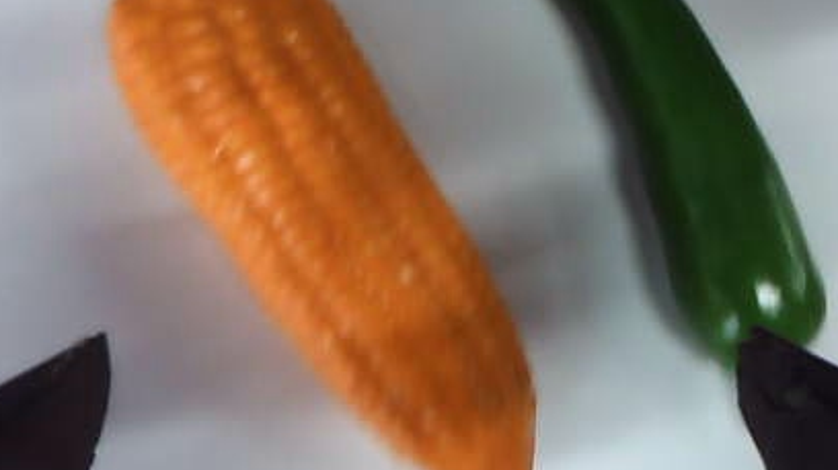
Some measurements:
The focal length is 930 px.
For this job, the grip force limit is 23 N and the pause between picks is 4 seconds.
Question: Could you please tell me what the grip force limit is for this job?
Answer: The grip force limit is 23 N.

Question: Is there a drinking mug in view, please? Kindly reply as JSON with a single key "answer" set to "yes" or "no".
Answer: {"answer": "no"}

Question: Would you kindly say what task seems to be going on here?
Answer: Picking up toy-like vegetables

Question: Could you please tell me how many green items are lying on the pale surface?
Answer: Just one

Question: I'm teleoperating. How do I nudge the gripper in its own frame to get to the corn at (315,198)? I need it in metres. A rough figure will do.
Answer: 0.02 meters to the left, then 0.01 meters up, then 0.05 meters forward.

